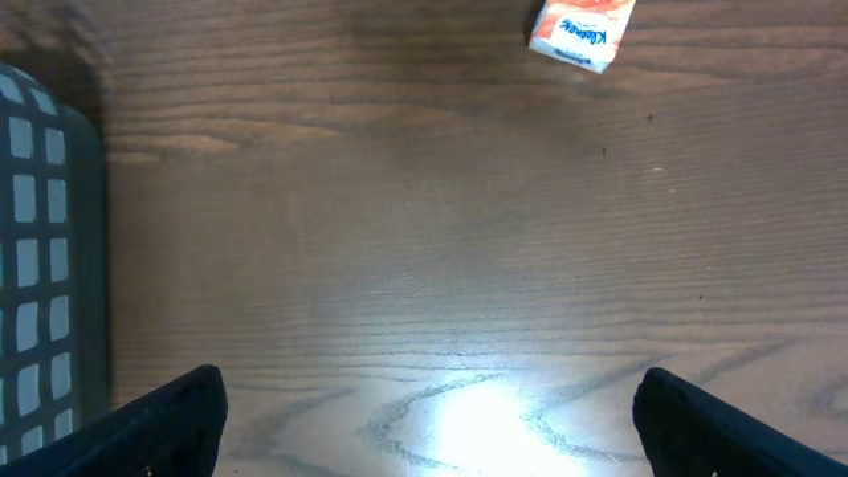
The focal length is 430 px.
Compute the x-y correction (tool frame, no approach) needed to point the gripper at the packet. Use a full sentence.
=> The lateral and vertical move bringing the gripper in line with the packet is 9cm to the right and 7cm up.
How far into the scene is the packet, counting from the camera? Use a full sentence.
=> The depth at the packet is 27cm.
